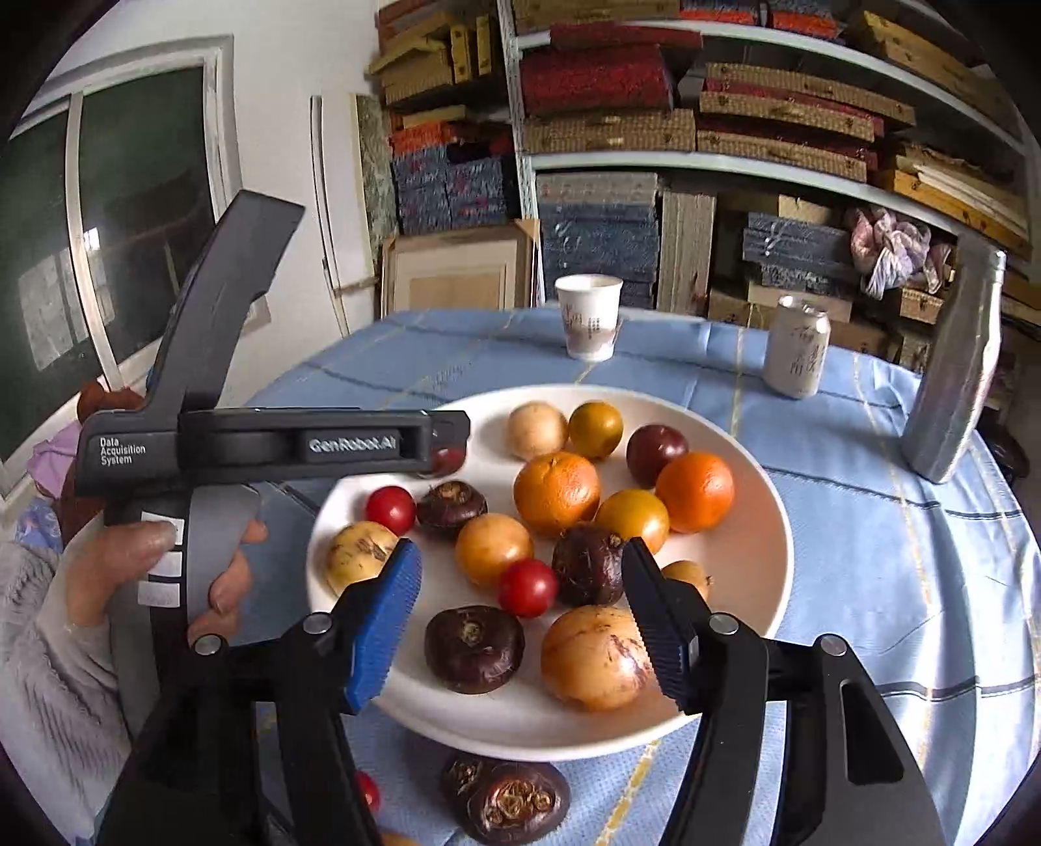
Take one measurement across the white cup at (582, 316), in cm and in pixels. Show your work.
Physical span ≈ 6.0 cm
Endpoints: (561, 314), (617, 320)
Apparent span = √((617 - 561)² + (320 - 314)²) = 56 px
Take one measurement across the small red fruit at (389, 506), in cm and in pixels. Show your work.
Physical span ≈ 2.9 cm
Endpoints: (369, 496), (414, 519)
Apparent span = √((414 - 369)² + (519 - 496)²) = 51 px
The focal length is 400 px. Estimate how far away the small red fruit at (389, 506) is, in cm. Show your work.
Distance = focal length · physical span / apparent span = 400 · 2.9 / 51 = 22.7 cm
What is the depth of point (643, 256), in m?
1.118
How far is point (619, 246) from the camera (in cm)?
113.5
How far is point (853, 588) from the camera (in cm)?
16.2
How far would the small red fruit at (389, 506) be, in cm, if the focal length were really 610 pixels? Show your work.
Distance = focal length · physical span / apparent span = 610 · 2.9 / 51 = 34.7 cm
